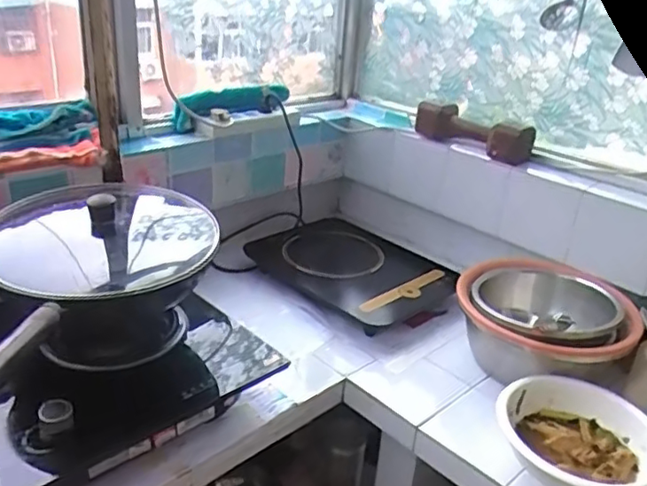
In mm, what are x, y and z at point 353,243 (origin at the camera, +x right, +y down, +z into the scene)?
(63, 1, 1289)

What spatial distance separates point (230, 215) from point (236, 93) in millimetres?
261

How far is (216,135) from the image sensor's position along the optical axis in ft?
3.852

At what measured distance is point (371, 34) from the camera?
148.9 centimetres

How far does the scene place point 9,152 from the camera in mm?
951

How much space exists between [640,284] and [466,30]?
0.624m

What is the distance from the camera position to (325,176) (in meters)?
1.411

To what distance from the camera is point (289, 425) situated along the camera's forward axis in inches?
36.57

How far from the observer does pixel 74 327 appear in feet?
2.511

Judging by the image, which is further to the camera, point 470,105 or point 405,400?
point 470,105

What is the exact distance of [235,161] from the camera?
4.109 ft

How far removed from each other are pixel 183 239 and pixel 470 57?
0.715 m

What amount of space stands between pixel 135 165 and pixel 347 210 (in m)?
0.664

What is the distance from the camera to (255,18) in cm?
132.0

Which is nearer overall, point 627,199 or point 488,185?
point 627,199

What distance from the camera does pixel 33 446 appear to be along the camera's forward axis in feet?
2.356

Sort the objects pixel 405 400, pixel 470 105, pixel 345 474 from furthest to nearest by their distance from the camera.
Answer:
pixel 470 105
pixel 345 474
pixel 405 400

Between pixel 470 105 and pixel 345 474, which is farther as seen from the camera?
pixel 470 105

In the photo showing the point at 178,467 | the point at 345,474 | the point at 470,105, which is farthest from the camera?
the point at 470,105

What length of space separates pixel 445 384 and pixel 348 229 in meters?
0.421

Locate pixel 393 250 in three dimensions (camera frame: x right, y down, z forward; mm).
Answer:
(145, 16, 1267)

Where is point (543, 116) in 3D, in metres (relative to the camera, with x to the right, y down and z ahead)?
(0.440, -0.252, 1.216)

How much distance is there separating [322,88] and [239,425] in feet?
2.990
